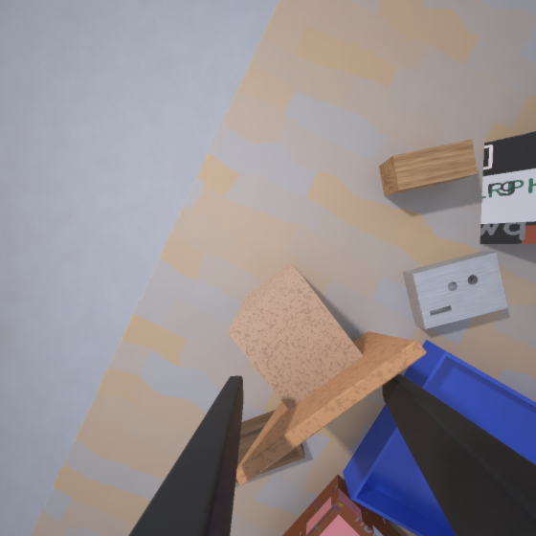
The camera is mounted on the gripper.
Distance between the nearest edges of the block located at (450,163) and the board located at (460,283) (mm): 65 mm
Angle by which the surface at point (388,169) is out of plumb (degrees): 0 degrees
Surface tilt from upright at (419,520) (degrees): 0 degrees
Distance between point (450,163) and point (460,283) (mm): 97 mm
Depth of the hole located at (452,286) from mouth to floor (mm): 6 mm
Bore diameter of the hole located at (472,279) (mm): 8 mm
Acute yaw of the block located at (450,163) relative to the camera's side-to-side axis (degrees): 12 degrees
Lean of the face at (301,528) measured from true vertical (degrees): 13 degrees
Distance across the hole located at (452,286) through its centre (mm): 8 mm
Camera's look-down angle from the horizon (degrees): 85 degrees
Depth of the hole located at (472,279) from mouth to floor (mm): 9 mm
